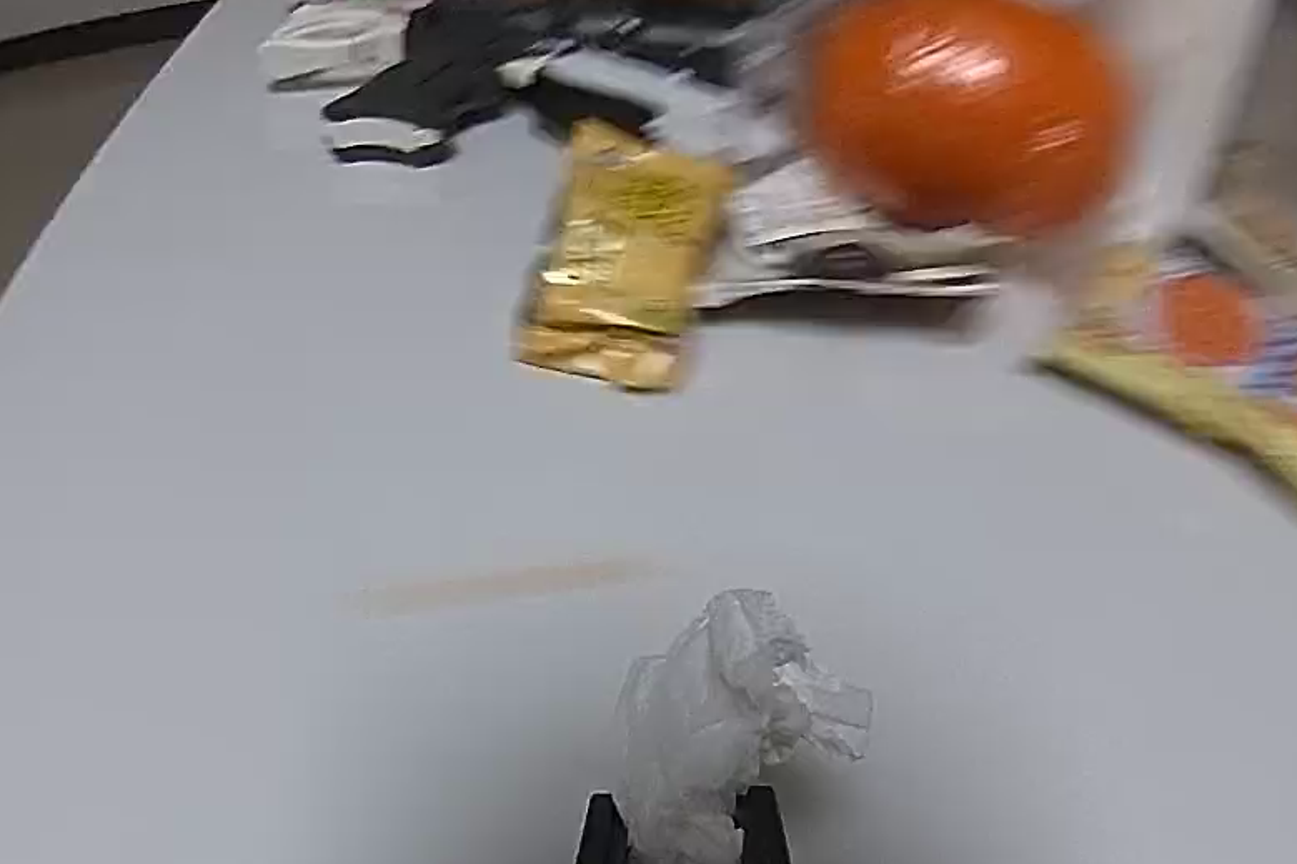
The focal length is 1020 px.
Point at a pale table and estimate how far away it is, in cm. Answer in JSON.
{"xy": [182, 668], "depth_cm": 18.0}
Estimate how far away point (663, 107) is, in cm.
29.3
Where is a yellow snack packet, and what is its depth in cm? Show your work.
Position in the image: (623, 260)
Edges: (547, 239), (703, 281)
Size in pixels = sqrt((703 - 547)**2 + (281 - 239)**2) = 162 px
Physical size ~ 3.9 cm
Distance from the camera = focal length * physical size / size in pixels = 1020 * 3.9 / 162 = 24.6 cm
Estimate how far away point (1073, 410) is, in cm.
25.3
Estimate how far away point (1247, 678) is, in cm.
19.9
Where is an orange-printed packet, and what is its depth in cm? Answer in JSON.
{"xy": [1247, 377], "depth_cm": 24.5}
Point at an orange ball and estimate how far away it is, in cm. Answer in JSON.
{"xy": [964, 102], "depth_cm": 24.5}
